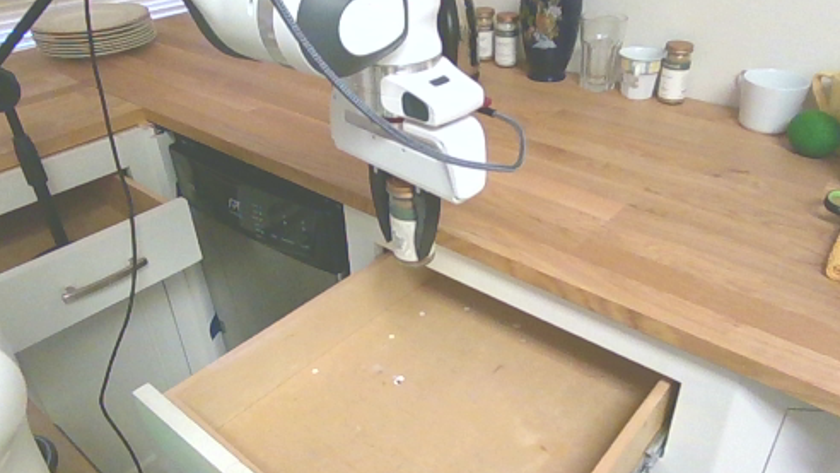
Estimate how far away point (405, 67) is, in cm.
59.4
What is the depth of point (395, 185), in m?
0.724
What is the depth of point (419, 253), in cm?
72.2
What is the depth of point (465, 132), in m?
0.602
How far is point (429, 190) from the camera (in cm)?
66.6
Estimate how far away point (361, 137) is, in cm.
69.7
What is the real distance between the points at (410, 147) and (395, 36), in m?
0.130
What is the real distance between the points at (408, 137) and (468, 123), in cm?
6.8
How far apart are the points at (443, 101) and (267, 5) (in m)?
0.164
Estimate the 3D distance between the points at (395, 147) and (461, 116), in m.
0.093
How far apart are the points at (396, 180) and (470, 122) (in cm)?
14.2
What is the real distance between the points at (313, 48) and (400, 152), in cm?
17.6
